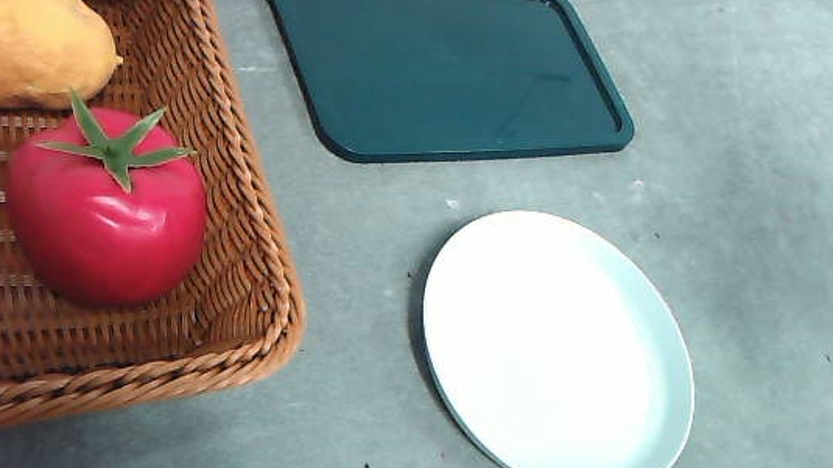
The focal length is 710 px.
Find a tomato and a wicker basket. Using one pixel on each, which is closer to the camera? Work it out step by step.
Tomato: at (106, 213), depth ≈ 27.0 cm
Wicker basket: at (17, 353), depth ≈ 30.5 cm
Compare the depths: 27.0 < 30.5
Closer: tomato
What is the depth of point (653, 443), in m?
0.433
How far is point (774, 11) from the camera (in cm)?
78.7
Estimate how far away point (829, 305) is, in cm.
58.6
